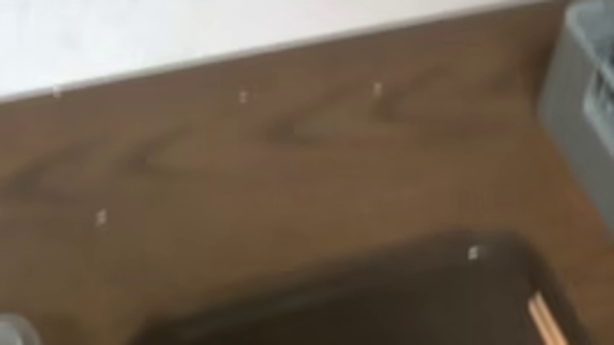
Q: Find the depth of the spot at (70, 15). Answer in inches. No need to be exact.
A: 25 in.
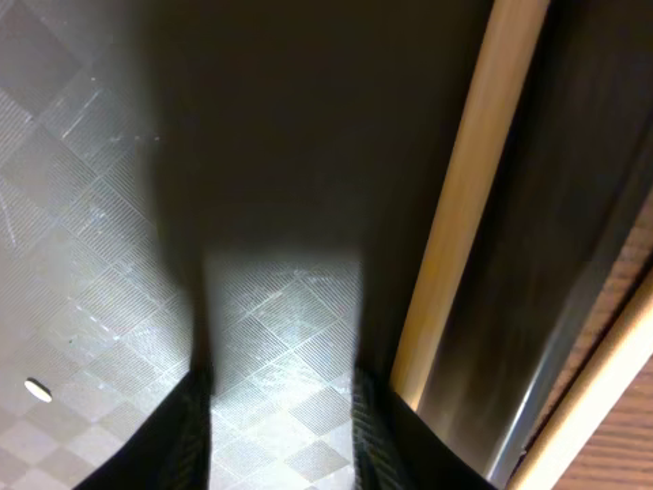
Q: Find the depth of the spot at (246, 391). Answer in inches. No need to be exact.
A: 4 in.
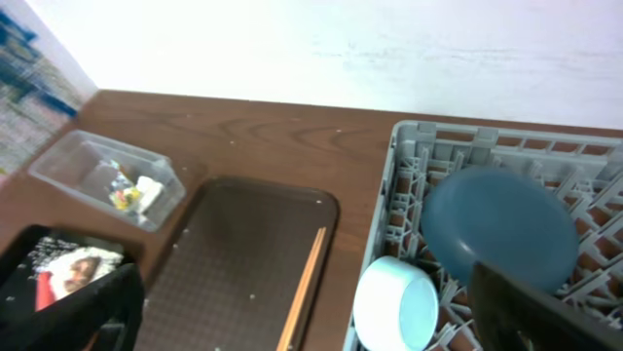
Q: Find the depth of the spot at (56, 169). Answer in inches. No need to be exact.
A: 27 in.
